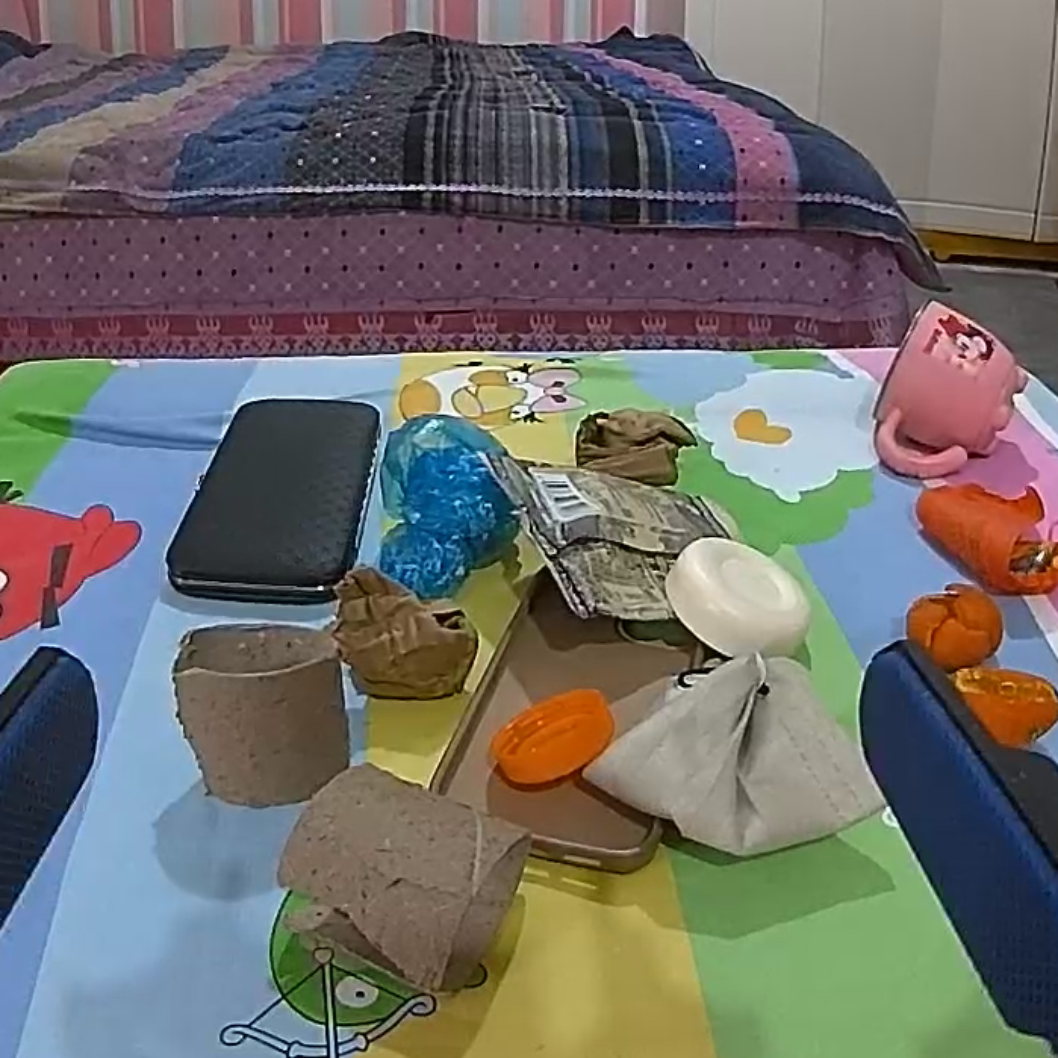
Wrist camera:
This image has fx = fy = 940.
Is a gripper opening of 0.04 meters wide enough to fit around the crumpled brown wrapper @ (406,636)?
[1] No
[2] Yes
[1]
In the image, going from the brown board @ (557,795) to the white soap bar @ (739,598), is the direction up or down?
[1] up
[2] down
[1]
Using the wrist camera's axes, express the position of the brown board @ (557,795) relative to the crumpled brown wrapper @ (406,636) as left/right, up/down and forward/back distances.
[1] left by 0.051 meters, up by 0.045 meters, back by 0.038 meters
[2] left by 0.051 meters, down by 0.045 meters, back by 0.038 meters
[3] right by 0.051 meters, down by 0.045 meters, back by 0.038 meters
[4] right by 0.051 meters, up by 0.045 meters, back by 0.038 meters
[3]
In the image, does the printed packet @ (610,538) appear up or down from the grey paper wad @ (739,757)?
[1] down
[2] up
[2]
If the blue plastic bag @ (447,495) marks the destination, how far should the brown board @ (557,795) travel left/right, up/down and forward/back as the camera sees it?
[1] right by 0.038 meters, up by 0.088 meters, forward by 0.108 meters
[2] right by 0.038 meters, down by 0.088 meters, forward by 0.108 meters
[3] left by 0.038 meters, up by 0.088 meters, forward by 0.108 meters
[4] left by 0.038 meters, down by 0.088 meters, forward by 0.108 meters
[3]
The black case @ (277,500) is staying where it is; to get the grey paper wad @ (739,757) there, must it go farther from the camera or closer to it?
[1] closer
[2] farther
[2]
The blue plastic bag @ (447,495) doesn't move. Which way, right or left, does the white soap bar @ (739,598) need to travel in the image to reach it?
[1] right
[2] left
[2]
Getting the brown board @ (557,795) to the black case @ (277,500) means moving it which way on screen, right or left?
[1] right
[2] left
[2]
